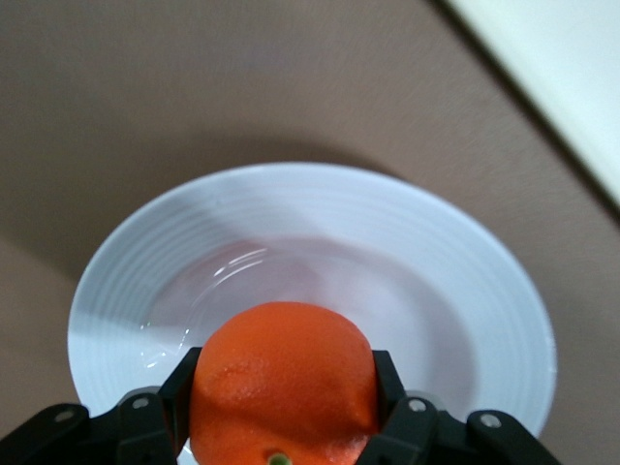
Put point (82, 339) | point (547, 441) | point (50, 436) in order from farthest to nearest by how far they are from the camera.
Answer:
point (547, 441)
point (82, 339)
point (50, 436)

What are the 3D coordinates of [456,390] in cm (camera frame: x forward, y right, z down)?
(18.6, 7.2, 7.7)

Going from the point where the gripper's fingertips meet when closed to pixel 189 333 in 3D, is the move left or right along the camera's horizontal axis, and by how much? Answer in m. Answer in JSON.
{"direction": "left", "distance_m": 0.051}

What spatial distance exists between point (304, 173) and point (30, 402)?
0.227m

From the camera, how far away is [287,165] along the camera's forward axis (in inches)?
6.09

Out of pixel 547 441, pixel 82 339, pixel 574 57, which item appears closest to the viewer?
pixel 574 57

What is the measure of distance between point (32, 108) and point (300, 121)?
0.378 ft

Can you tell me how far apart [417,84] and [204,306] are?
136 mm

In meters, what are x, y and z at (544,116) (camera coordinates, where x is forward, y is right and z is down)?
(0.145, 0.091, -0.047)

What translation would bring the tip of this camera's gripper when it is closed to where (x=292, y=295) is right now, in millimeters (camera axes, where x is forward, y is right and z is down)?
(13, 0, -34)

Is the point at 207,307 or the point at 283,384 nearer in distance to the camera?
the point at 283,384

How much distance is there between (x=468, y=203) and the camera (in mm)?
161

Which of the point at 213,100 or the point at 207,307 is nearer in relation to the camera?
the point at 213,100

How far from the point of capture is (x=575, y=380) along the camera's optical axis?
19.3 centimetres

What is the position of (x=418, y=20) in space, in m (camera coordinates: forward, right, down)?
(0.137, 0.039, -0.080)

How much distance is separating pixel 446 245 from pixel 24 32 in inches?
7.43

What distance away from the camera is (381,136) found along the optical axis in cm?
15.4

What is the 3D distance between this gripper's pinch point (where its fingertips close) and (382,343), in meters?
0.050

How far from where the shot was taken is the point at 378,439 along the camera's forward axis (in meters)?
0.090

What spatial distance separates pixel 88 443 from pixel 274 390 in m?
0.052

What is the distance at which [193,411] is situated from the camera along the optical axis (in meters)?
0.123

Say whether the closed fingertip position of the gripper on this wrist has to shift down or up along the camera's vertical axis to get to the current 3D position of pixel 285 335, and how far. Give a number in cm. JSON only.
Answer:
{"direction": "up", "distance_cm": 2.9}

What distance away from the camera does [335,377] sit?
0.394 feet

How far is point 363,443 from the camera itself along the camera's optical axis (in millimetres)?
115

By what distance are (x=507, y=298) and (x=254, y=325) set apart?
0.353ft

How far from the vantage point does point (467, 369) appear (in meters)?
0.180

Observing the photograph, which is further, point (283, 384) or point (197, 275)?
point (197, 275)
